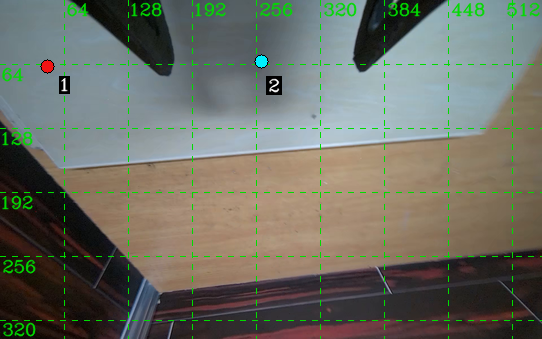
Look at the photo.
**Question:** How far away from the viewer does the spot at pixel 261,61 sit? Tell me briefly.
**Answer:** It's roughly 16 centimetres from the lens.

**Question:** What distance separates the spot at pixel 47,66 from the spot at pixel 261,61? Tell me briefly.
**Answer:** Estimated: 17 centimetres.

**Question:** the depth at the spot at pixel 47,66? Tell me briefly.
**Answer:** Estimated at 15 centimetres.

